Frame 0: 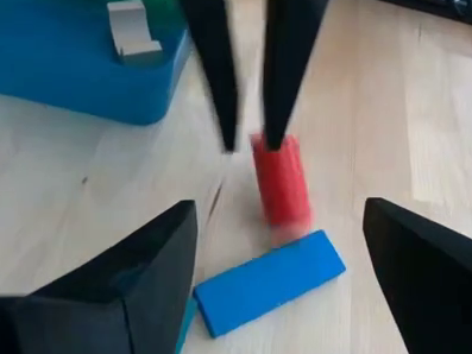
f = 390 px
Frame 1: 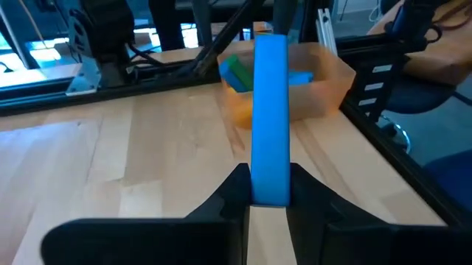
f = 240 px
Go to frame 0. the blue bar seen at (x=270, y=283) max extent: 9.2 centimeters.
